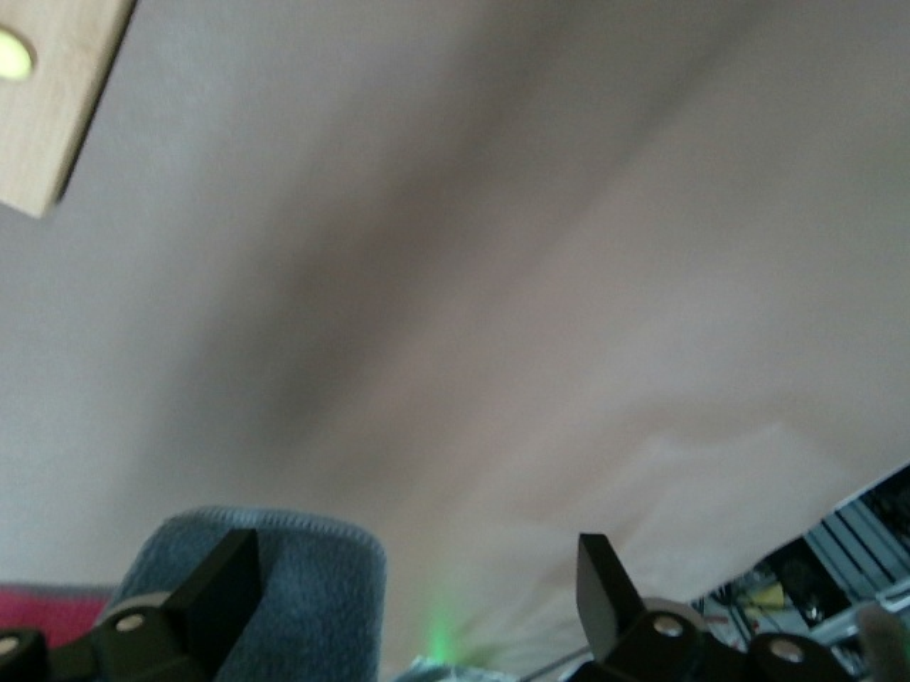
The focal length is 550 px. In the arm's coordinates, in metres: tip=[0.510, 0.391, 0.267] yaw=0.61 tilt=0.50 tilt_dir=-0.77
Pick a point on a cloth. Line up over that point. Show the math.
Cloth: pixel (314, 628)
Spot straight below the gripper: (396, 209)
Error right in the picture ≈ -0.031 m
Error up in the picture ≈ -0.004 m
Picture right, in the arm's axes = (cos(yaw), sin(yaw)) = (cos(0.61), sin(0.61)) = (0.820, 0.573)
Picture up, in the arm's axes = (-sin(yaw), cos(yaw)) = (-0.573, 0.820)
Move = error right * picture right + error up * picture up = -0.031 * (0.820, 0.573) + (-0.004) * (-0.573, 0.820) = (-0.023, -0.021) m
New position = tip + move = (0.510, 0.391) + (-0.023, -0.021) = (0.487, 0.370) m
Length of the move = sqrt((-0.023)^2 + (-0.021)^2) = 0.031 m
Already lined up (within 0.02 m)? 0.031 >= 0.02, so no
